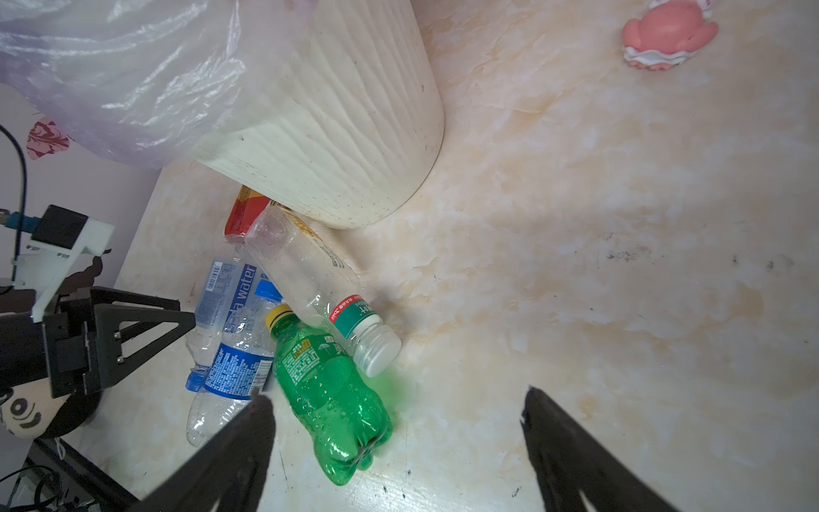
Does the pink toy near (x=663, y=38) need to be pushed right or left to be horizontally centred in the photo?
Left
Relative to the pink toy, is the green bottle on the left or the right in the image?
Left
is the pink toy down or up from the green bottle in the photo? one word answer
Up
